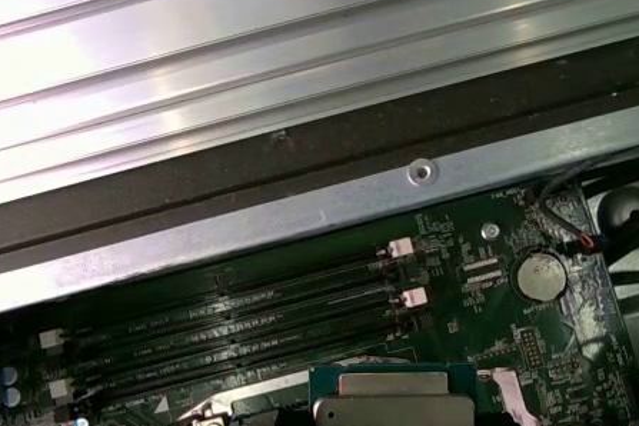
**To get the coin battery seen at x=539, y=276 out of the picture by the shortest sideways route, do I slide it right or left?**
Right

**Suppose the image is mirrored so that its top and bottom trade places. Is the coin battery seen at x=539, y=276 then on the right or left side?**
Right

